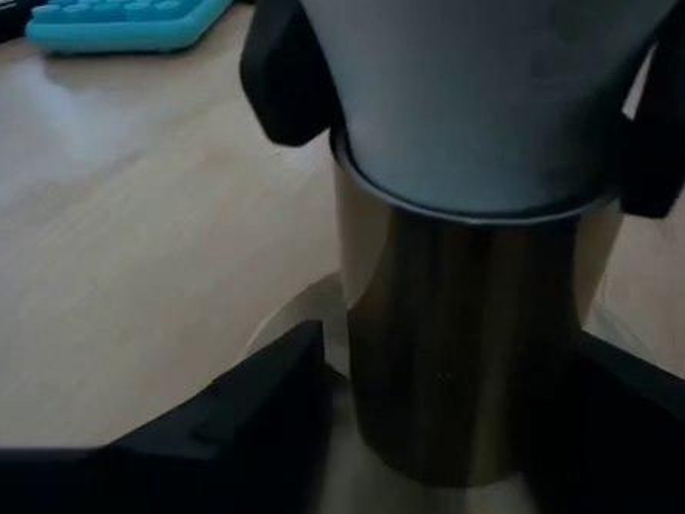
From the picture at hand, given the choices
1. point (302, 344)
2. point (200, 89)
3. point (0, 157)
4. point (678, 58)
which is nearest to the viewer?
point (678, 58)

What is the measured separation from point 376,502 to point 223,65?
0.273m

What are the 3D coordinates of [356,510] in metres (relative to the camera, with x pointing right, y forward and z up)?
(0.003, 0.098, -0.050)

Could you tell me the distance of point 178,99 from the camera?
26.9 centimetres

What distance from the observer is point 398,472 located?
0.333 feet

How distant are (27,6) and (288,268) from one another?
34.3cm

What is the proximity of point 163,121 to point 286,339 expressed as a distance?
0.191 metres

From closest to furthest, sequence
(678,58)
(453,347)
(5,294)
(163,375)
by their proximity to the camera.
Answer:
(678,58), (453,347), (163,375), (5,294)

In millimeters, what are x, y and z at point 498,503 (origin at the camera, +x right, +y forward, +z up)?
(30, 94, -48)

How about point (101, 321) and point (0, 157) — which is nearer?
point (101, 321)

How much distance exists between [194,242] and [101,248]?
0.103ft

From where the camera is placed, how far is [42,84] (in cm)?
30.0

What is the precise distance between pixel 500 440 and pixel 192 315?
95mm

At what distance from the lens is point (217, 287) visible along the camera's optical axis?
156mm

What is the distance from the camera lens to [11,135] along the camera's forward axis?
251 millimetres

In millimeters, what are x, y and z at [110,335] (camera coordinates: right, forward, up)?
(-64, 145, -22)

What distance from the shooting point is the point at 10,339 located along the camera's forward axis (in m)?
0.147

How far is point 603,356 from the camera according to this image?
0.083 metres

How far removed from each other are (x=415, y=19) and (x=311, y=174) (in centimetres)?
15.8

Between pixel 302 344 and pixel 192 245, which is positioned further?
pixel 192 245

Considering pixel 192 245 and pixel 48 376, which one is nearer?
pixel 48 376

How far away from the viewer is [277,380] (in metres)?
0.077

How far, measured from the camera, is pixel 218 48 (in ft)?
1.082
